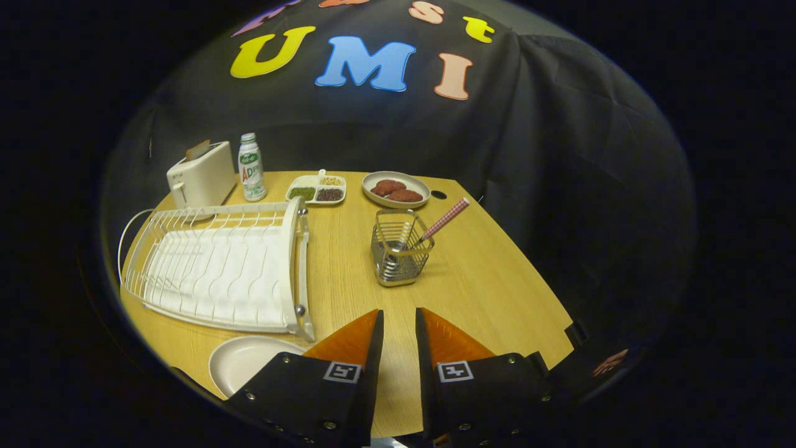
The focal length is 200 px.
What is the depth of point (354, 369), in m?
0.064
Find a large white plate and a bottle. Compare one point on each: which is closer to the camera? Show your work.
Large white plate: at (413, 182), depth ≈ 62.9 cm
Bottle: at (250, 159), depth ≈ 34.3 cm
Comparison: 34.3 < 62.9
Answer: bottle
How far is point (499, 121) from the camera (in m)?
0.785
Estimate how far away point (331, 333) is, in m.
0.227
